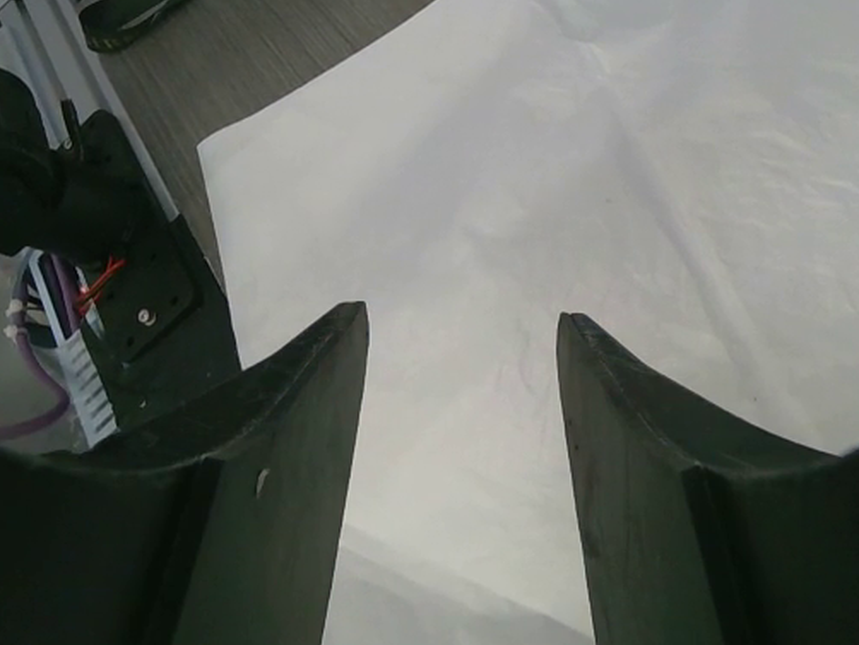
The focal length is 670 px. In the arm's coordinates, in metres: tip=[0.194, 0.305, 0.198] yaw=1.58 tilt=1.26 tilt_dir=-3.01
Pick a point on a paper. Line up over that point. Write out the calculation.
Paper: at (710, 122)
Going straight down, the gripper lands at: (612, 416)
Offset right in the image ≈ 0.059 m
Offset up in the image ≈ 0.137 m
Image right, in the arm's axes = (cos(yaw), sin(yaw)) = (cos(1.58), sin(1.58)) = (-0.009, 1.000)
Image up, in the arm's axes = (-sin(yaw), cos(yaw)) = (-1.000, -0.009)
Move = offset right · image right + offset up · image up = 0.059 · (-0.009, 1.000) + 0.137 · (-1.000, -0.009) = (-0.138, 0.058) m
New position = tip + move = (0.194, 0.305) + (-0.138, 0.058) = (0.056, 0.363) m
Distance to move = √((-0.138)² + 0.058²) = 0.150 m
Lined up already (within 0.02 m)? 0.150 ≥ 0.02, so no
